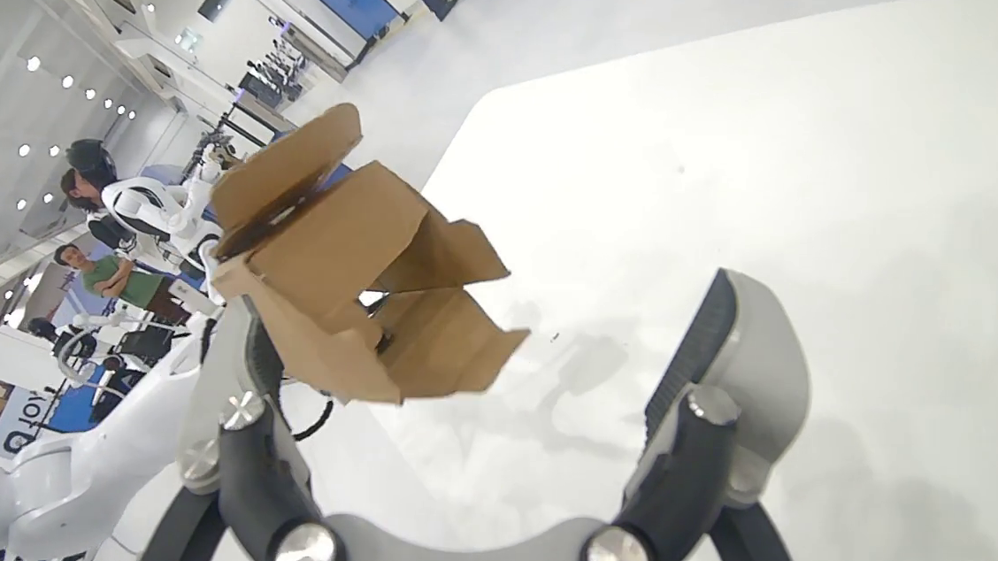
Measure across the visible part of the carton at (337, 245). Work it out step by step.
True size: about 13.4 cm
Edges: (259, 153), (460, 391)
Size in the image = sqrt((460 - 259)^2 + (391 - 153)^2) = 312 px
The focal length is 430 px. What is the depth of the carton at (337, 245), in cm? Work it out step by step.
Distance from the camera = focal length * true size / size in the image = 430 * 13.4 / 312 = 18.5 cm
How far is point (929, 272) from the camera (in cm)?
24.7
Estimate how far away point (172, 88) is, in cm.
555.8
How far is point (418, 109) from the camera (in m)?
3.27
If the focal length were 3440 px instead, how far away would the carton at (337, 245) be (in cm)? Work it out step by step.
Distance from the camera = focal length * true size / size in the image = 3440 * 13.4 / 312 = 147.7 cm
